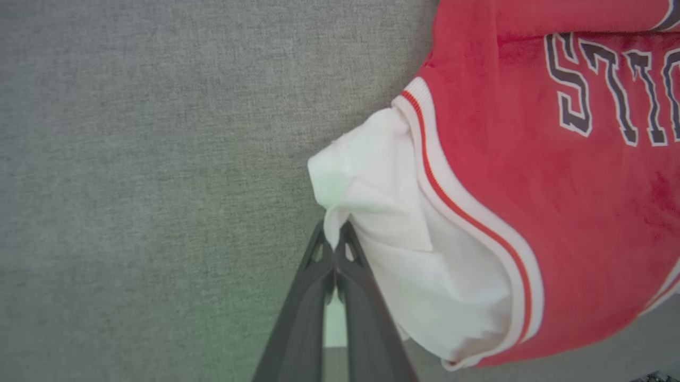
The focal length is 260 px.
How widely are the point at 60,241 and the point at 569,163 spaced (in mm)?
251

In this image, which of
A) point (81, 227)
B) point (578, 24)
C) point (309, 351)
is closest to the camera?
point (309, 351)

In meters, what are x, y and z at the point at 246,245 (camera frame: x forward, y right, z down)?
(0.113, -0.041, 0.028)

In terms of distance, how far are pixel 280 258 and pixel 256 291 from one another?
0.058 ft

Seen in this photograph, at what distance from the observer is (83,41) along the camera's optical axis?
112mm

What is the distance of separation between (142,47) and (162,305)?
11.5cm

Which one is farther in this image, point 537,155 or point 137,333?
point 537,155

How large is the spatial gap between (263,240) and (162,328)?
0.186ft

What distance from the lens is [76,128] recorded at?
10.8 centimetres

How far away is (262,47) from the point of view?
0.121 metres

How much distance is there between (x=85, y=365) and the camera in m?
0.105

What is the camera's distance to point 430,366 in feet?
0.401

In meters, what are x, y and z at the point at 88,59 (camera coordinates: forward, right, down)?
(0.111, -0.113, -0.056)

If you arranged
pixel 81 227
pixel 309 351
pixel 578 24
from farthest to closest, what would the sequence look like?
1. pixel 578 24
2. pixel 81 227
3. pixel 309 351

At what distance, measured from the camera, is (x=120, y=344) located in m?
0.106

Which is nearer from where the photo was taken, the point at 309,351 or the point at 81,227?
the point at 309,351

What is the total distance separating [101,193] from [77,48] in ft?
0.225

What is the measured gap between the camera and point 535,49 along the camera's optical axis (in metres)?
0.138

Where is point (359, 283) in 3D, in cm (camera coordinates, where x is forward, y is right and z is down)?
(7.1, 0.6, 2.7)

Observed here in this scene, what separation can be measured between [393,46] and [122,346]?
0.184m

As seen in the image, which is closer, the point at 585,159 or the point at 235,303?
the point at 235,303

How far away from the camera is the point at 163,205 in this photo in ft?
0.359

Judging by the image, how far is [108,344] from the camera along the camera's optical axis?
0.105 m
